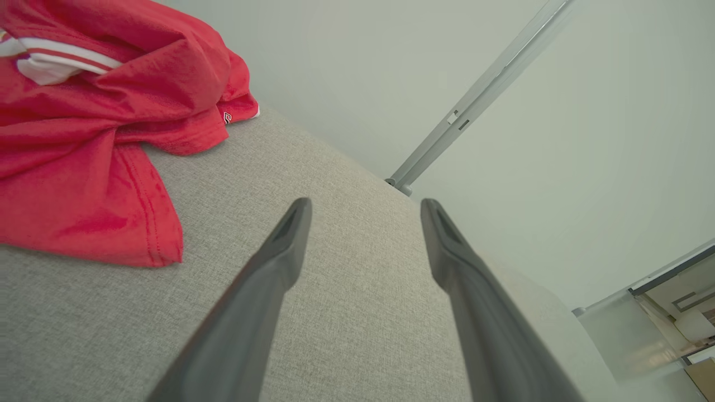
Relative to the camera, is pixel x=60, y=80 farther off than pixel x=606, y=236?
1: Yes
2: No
2: No
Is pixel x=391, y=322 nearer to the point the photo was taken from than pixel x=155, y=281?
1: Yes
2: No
2: No
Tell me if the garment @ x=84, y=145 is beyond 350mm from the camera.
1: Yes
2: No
2: No
